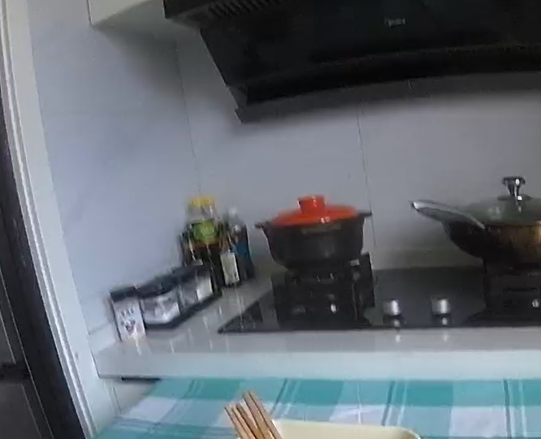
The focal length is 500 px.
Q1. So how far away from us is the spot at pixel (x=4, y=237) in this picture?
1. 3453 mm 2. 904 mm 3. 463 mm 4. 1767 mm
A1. 2.

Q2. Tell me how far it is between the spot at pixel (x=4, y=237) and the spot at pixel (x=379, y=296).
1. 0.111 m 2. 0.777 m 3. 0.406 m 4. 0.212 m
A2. 2.

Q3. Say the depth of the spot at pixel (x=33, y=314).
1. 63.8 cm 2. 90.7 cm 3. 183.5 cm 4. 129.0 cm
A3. 2.

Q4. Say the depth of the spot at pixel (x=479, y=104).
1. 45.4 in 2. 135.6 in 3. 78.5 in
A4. 1.

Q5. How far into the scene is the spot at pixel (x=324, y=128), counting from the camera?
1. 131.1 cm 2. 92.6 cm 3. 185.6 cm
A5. 1.

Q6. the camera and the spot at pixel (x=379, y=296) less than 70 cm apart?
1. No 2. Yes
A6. 1.

